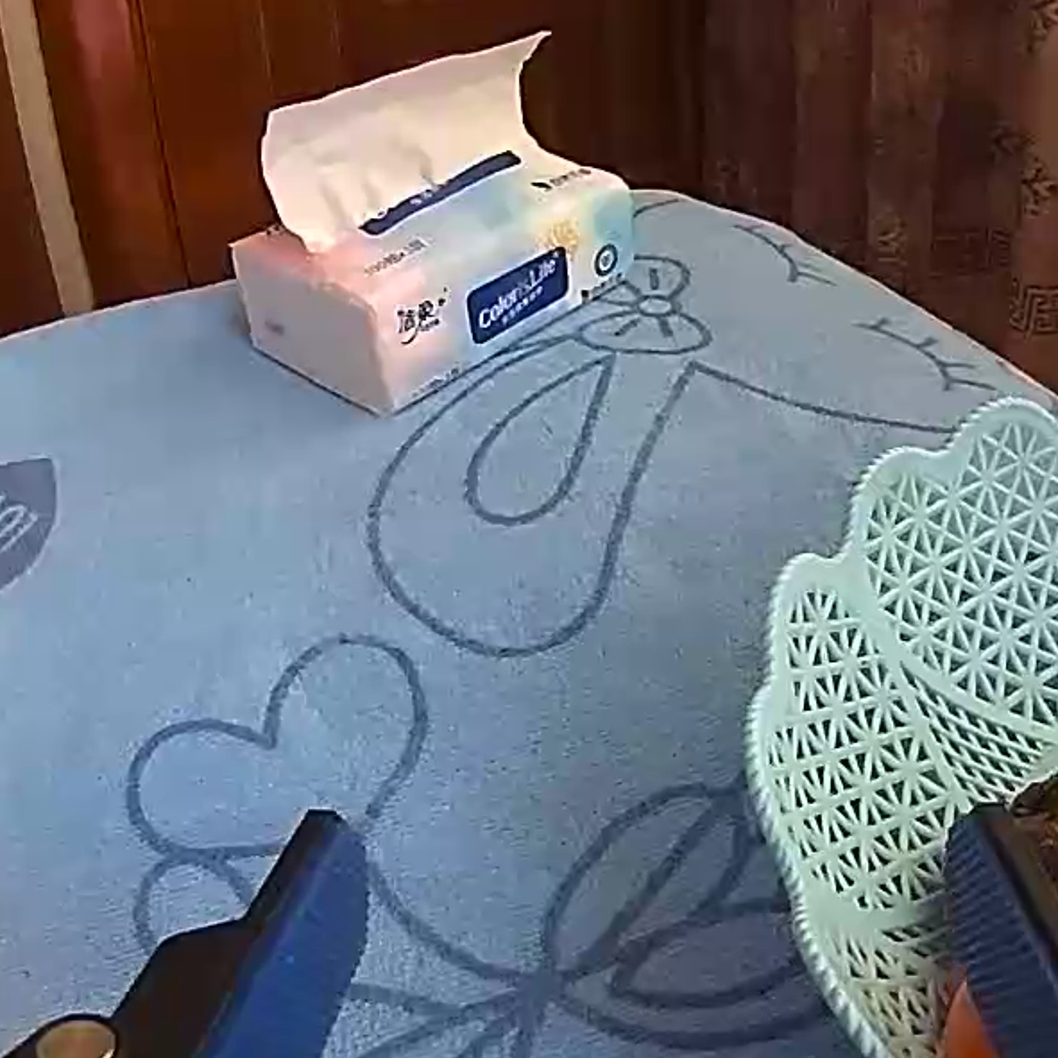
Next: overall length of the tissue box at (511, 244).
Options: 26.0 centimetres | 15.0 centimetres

15.0 centimetres

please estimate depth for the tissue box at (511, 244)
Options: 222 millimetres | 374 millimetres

374 millimetres

